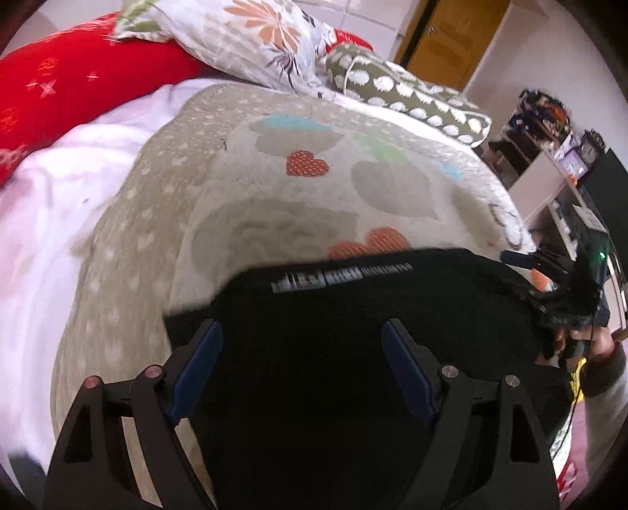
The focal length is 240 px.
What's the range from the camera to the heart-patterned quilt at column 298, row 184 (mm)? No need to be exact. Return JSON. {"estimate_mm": 227}
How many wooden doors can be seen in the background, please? One
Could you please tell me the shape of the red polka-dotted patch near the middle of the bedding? A heart
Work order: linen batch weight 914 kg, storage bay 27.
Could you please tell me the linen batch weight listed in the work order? The linen batch weight is listed as 914 kg.
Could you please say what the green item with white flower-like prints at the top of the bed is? A pillow or cushion
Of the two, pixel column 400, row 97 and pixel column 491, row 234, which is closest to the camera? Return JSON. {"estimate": "pixel column 491, row 234"}
